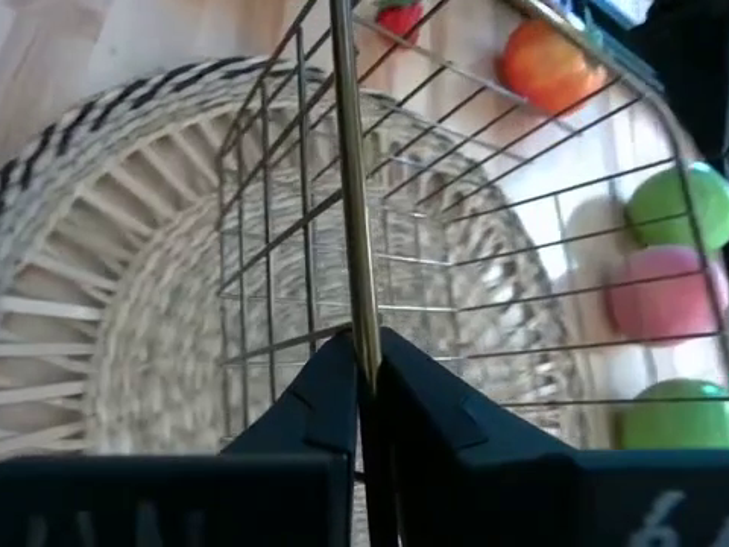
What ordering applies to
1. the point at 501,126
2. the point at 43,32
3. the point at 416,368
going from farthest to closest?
1. the point at 501,126
2. the point at 43,32
3. the point at 416,368

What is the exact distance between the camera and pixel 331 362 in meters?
0.09

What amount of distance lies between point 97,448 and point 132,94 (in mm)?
158

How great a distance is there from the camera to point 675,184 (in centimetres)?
43.5

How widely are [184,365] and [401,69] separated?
0.25 m

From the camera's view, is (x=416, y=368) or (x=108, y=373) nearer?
(x=416, y=368)

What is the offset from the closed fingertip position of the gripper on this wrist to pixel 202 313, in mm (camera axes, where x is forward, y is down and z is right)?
(110, 0, -75)

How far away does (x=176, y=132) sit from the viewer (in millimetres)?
229

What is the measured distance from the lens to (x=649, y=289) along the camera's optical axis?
1.261 feet

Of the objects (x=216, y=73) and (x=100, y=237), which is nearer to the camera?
(x=100, y=237)

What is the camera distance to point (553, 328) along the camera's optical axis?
0.36m

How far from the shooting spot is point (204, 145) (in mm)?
237

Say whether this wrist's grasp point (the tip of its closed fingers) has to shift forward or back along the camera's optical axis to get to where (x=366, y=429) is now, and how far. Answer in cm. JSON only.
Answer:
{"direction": "back", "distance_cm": 2.0}

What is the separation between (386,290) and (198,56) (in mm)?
162

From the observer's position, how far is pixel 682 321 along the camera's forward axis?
1.244ft

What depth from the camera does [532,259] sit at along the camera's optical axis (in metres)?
0.37

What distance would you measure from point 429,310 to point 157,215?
0.16m

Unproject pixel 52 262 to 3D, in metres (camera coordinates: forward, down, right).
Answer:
(0.184, -0.004, -0.121)

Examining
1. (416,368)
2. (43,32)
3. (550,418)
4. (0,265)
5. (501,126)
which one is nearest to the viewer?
(416,368)

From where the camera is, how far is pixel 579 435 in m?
0.34

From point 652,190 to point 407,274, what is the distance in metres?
0.28

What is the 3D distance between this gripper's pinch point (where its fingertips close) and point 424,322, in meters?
0.19

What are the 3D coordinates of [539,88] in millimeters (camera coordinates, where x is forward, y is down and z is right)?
(390, -141, 133)

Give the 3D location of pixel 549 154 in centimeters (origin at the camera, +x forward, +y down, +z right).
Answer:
(42.4, -9.9, 15.2)

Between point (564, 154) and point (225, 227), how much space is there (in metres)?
0.32

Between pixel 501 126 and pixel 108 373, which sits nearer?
pixel 108 373

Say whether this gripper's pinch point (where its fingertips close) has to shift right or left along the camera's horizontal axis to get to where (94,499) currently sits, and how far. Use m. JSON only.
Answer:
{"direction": "left", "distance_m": 0.022}
